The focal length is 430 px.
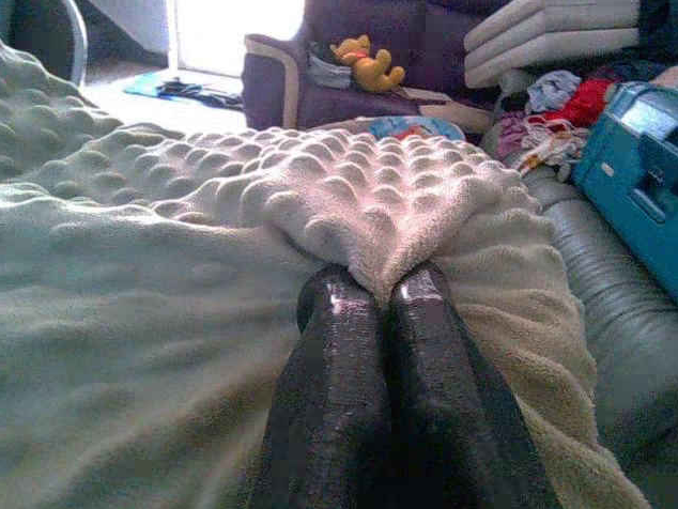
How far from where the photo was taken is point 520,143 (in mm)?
1231

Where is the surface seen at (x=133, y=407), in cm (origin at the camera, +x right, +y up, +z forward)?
(-3.9, -2.9, 8.3)

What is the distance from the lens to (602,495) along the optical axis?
75 mm

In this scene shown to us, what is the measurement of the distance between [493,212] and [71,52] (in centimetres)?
73.6

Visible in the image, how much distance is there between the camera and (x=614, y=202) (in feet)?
2.900

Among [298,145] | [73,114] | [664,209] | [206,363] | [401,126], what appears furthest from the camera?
[401,126]

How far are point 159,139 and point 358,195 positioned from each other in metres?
0.102

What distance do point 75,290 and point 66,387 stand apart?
0.088 feet

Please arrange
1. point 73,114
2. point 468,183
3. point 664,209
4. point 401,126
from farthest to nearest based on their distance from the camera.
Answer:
point 401,126 → point 664,209 → point 73,114 → point 468,183

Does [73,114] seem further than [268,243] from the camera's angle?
Yes

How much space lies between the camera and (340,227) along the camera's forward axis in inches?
3.80

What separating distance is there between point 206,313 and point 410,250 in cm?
4.9

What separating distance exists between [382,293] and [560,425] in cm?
4.7

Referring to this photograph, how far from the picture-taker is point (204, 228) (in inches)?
4.40

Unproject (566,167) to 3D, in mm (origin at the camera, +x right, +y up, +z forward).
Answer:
(563, 216, 1070)

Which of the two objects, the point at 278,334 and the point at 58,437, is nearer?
the point at 58,437

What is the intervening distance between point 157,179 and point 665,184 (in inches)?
34.73

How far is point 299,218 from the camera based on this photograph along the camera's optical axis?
106 millimetres

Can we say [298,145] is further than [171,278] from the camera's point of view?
Yes

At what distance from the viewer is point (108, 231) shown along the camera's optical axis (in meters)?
0.109

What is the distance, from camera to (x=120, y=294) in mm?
103

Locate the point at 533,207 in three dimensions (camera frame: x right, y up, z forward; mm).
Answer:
(70, 17, 156)

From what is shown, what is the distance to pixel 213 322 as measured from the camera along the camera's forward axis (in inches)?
3.99
